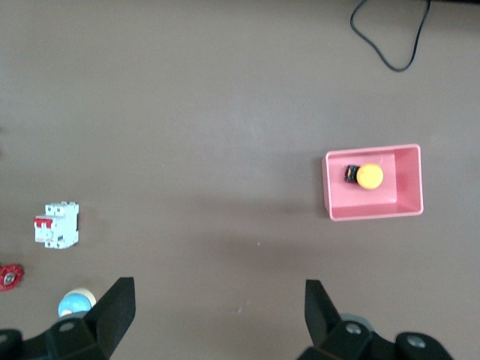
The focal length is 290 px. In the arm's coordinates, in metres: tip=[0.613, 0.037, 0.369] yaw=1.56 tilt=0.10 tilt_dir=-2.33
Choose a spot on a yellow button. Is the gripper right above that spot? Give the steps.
Yellow button: pixel (369, 174)
Spot straight below the gripper: (249, 204)
Gap right in the image ≈ 0.184 m
Gap up in the image ≈ 0.054 m
Image right, in the arm's axes = (cos(yaw), sin(yaw)) = (cos(1.56), sin(1.56)) = (0.011, 1.000)
Image up, in the arm's axes = (-sin(yaw), cos(yaw)) = (-1.000, 0.011)
Move = gap right × image right + gap up × image up = 0.184 × (0.011, 1.000) + 0.054 × (-1.000, 0.011) = (-0.052, 0.185) m
New position = tip + move = (0.613, 0.037) + (-0.052, 0.185) = (0.561, 0.222) m
Length of the move = √((-0.052)² + 0.185²) = 0.192 m
Lined up (within 0.02 m)? 0.192 ≥ 0.02, so no
